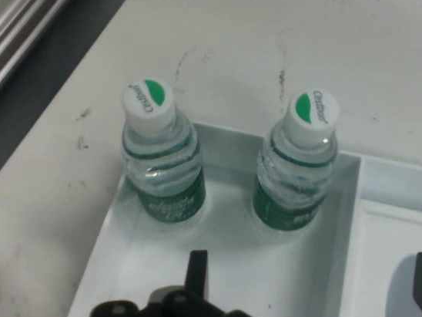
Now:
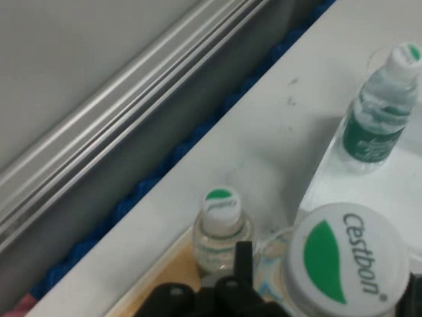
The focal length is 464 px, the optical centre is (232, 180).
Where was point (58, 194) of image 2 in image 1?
out of view
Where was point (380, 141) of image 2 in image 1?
[172, 202]
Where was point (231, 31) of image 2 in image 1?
[18, 48]
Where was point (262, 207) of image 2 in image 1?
[49, 311]
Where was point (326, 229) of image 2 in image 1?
out of view
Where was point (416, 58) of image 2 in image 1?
[159, 103]
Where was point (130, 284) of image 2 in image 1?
out of view
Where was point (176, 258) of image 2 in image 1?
out of view
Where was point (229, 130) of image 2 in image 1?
out of view
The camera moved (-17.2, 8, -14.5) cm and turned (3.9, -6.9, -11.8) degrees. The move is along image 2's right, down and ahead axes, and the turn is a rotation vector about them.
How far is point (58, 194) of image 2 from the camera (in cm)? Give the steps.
Same point in image 1: out of view, so can't triangulate
Estimated depth ~ 66.9 cm
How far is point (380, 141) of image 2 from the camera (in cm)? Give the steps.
Same point in image 1: (172, 202)
Lens distortion: small
Corrected for the turn = (172, 202) rotated by (-3.9, 6.9, 11.8) degrees = (221, 226)
Shift in x = 221 - 380 = -159 px
Pixels from centre = 221 - 232 = -11 px
Depth = (focal length * move right - pixels from centre * move ahead) / shift = (464 * (-17.2) - (-11) * (-14.5)) / (-159) = (-7980.8 - 159.5) / (-159) = -8140.3 / (-159) = 51.2 cm
